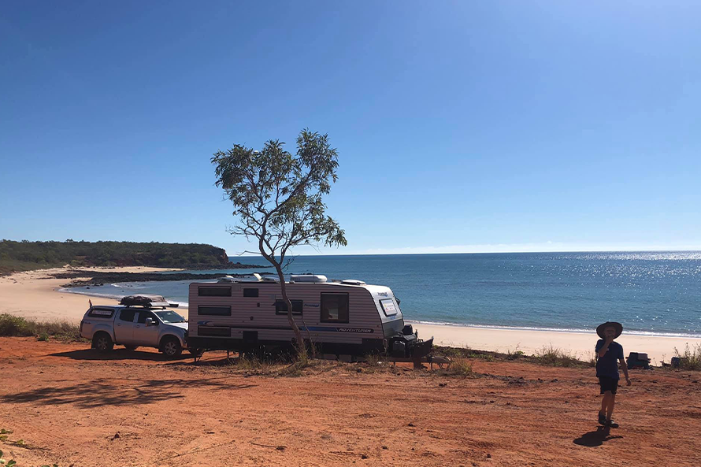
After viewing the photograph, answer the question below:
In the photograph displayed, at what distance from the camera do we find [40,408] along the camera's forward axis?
8.09 metres

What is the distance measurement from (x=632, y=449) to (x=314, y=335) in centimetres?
986

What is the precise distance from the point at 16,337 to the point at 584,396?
2087 cm

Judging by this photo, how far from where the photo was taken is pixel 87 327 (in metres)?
17.5

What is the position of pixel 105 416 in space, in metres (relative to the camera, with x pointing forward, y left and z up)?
(7.60, 3.77, -2.82)

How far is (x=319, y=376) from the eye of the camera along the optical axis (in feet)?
38.6

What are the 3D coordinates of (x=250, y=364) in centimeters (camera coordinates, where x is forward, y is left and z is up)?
(1373, 279, -363)

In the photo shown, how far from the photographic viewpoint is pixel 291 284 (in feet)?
49.9

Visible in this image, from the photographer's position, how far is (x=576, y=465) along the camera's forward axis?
5588 millimetres

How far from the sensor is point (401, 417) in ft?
25.3

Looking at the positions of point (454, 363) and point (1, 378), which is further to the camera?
point (454, 363)

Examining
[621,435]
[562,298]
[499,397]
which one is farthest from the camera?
[562,298]

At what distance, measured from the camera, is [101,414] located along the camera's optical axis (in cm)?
773

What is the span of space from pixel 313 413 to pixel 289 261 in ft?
26.5

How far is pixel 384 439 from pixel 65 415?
4.96 m

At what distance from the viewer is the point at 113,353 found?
56.4ft

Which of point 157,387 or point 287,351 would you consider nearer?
point 157,387

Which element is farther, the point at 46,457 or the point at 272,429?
the point at 272,429

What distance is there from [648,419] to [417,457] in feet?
13.8

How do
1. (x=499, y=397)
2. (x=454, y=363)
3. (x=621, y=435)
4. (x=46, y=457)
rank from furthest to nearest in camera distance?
(x=454, y=363), (x=499, y=397), (x=621, y=435), (x=46, y=457)

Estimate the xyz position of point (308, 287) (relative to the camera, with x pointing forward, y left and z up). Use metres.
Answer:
(15.17, 1.30, -1.65)

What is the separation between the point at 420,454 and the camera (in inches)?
233

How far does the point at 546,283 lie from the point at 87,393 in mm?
78920
